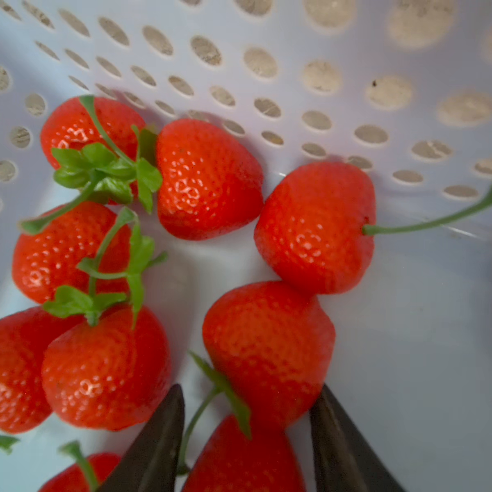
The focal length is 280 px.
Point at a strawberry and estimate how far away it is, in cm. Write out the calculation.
Location: (209, 200)
Edges: (164, 180), (263, 177)
Size in pixels = sqrt((263 - 164)^2 + (180 - 177)^2) = 99 px
Actual size ≈ 3.3 cm
Distance from the camera = focal length * actual size / size in pixels = 280 * 3.3 / 99 = 9.3 cm
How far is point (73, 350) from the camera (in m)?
0.081
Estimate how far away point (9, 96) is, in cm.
10.2
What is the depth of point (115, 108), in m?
0.097
